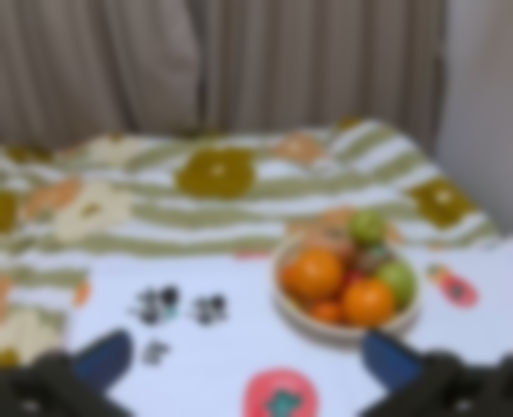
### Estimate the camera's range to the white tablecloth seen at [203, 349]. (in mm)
376

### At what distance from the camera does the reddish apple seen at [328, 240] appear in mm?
436

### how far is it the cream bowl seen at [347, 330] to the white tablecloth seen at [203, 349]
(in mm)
162

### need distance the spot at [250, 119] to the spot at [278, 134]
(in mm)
136

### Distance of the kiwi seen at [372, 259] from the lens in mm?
439

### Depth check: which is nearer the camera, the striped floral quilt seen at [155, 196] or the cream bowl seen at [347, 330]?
cream bowl

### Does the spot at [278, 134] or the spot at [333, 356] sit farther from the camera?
spot at [278, 134]

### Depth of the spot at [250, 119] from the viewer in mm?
1454

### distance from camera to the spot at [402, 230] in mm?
842

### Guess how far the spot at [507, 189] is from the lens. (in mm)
997

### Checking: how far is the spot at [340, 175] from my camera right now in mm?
1018

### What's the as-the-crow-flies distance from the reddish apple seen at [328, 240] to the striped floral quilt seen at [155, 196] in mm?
697

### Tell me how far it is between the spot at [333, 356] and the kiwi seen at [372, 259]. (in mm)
140

